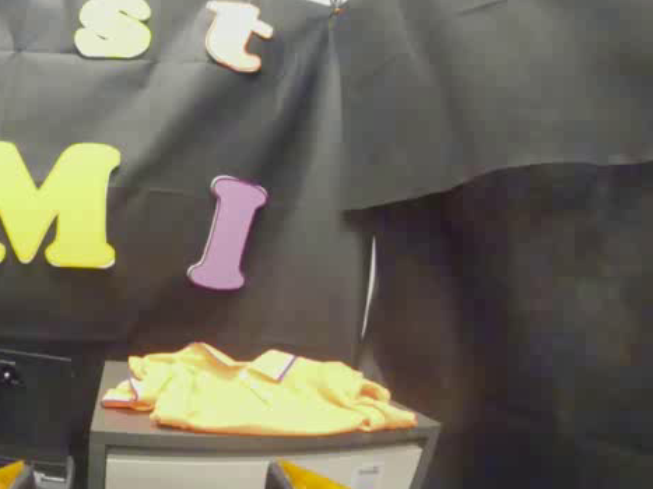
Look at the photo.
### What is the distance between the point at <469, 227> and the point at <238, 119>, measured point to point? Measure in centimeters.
59.9 cm

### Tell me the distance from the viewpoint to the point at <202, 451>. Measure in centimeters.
36.0 cm

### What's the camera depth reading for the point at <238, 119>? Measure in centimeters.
104.8 cm

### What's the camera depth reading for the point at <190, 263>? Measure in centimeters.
95.7 cm

